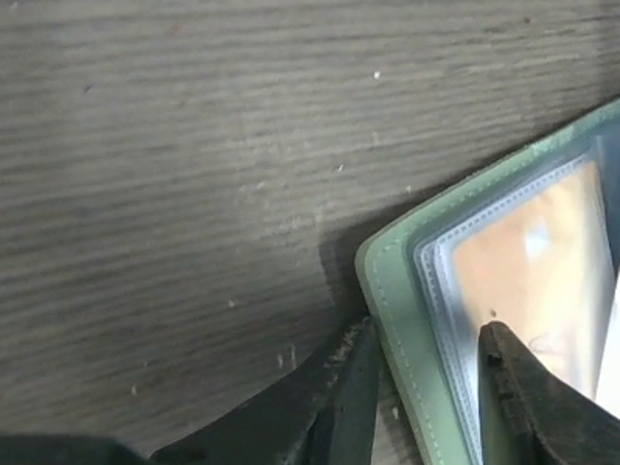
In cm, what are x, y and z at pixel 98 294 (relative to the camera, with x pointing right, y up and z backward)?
(-3.6, -1.1, -12.6)

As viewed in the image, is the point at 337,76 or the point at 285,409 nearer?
the point at 285,409

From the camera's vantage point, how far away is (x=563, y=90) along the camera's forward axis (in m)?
0.168

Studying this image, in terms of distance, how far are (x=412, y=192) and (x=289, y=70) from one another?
3.9 cm

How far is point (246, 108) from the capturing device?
0.133 m

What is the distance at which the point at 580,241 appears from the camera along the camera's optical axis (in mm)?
170

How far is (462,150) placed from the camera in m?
0.156

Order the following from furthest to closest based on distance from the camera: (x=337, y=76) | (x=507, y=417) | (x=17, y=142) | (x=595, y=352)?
(x=595, y=352), (x=337, y=76), (x=17, y=142), (x=507, y=417)

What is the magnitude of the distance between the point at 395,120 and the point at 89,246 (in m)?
0.066

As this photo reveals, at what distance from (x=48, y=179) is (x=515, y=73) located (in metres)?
0.105

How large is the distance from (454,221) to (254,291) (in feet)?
0.159

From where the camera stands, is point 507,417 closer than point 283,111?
Yes

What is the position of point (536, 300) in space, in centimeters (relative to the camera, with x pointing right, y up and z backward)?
(5.9, -1.8, -16.6)

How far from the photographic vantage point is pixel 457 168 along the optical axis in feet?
0.513

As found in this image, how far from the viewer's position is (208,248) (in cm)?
13.4

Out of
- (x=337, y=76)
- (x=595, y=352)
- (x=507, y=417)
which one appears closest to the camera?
(x=507, y=417)

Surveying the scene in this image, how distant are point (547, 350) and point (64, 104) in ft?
0.413

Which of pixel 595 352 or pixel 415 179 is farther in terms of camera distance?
pixel 595 352

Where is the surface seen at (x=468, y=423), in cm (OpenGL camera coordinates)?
(4.0, -4.8, -16.3)

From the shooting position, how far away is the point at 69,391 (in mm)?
126

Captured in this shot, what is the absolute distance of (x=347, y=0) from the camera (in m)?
0.138

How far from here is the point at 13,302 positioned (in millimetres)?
121
